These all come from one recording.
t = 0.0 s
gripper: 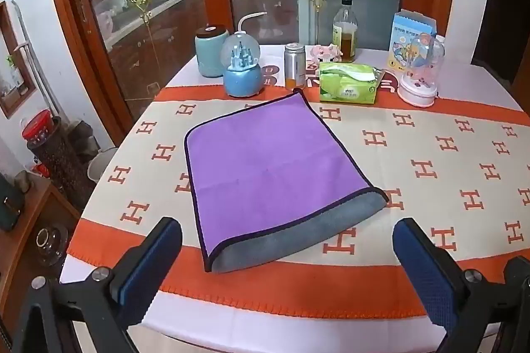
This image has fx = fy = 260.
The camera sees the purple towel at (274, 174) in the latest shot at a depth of 44 centimeters.
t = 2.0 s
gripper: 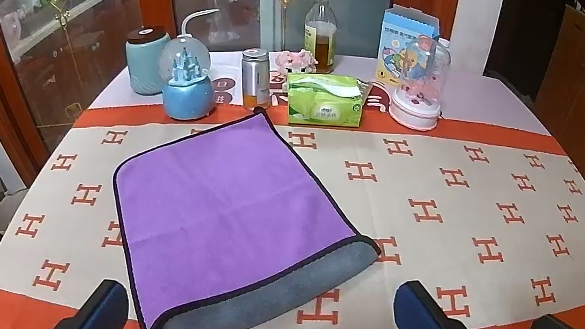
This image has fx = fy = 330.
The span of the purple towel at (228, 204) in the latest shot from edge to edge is 29 centimeters.
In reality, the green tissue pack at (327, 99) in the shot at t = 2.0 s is 14 centimeters wide.
